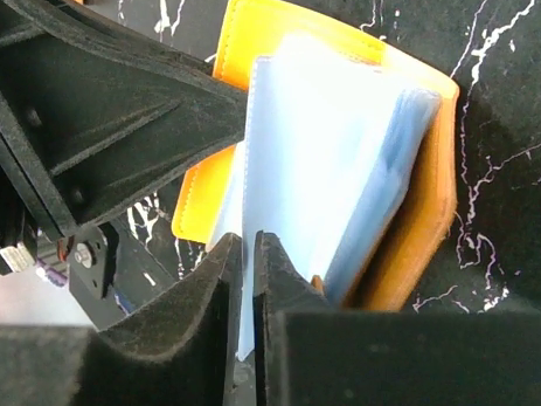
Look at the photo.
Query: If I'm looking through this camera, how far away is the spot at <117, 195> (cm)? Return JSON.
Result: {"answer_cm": 17.1}
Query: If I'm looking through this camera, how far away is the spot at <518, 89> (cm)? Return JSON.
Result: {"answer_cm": 13.9}
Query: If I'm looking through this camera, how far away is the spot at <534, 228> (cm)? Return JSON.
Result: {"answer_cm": 14.8}
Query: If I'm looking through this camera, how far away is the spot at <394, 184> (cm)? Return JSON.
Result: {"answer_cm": 13.8}
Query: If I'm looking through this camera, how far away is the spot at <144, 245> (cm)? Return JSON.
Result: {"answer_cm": 31.8}
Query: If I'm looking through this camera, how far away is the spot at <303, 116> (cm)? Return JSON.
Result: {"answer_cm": 14.1}
